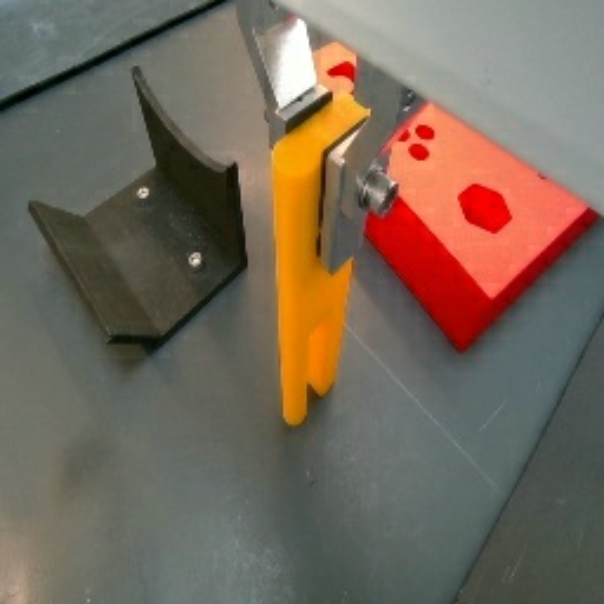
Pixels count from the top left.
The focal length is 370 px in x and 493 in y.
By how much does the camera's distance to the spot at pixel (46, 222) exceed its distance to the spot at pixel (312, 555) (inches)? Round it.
2

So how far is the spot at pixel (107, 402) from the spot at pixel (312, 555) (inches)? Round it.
6

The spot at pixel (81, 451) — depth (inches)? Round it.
9

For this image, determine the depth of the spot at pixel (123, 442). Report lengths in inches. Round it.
9

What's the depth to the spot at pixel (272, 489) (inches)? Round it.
9

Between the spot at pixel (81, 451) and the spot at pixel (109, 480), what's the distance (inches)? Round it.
1

